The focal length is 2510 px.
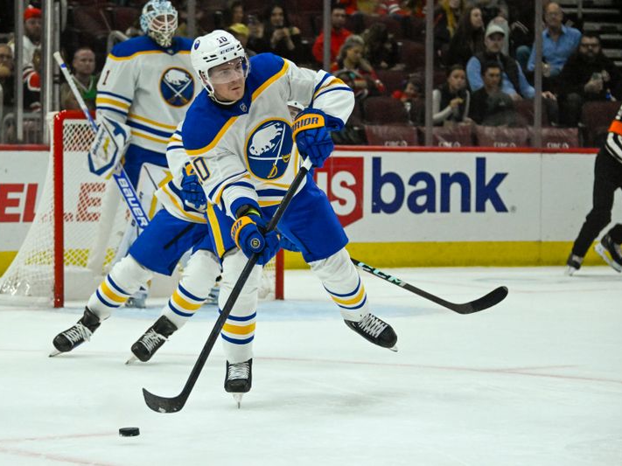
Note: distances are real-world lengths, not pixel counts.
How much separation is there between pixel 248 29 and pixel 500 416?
975 cm

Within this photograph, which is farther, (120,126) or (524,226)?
(524,226)

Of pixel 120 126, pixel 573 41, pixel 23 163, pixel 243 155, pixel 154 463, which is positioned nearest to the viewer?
pixel 154 463

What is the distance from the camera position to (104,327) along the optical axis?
10.4 metres

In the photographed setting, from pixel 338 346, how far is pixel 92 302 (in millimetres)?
1120

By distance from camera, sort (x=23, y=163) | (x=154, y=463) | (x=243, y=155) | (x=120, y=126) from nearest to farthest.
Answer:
(x=154, y=463), (x=243, y=155), (x=120, y=126), (x=23, y=163)

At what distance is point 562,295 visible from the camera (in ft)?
43.5

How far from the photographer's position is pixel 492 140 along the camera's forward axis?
666 inches

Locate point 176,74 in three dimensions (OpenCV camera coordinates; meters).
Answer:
(-0.63, -0.74, 11.76)

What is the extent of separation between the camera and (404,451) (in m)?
5.70

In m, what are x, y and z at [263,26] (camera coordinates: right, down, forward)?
(-0.31, -1.34, 16.23)

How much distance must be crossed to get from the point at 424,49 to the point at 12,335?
23.2 feet

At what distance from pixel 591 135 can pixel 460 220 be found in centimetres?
156

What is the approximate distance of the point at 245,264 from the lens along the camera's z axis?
7046 millimetres

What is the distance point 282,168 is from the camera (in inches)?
296

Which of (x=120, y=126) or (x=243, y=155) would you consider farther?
(x=120, y=126)

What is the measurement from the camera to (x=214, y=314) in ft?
37.4

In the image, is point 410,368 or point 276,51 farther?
point 276,51

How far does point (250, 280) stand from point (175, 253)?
5.90ft

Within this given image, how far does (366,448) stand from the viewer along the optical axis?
18.9 ft

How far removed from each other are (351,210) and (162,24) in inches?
179

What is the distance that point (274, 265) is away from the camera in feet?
42.5

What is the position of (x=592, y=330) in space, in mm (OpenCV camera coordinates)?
(1157, 402, 10311)
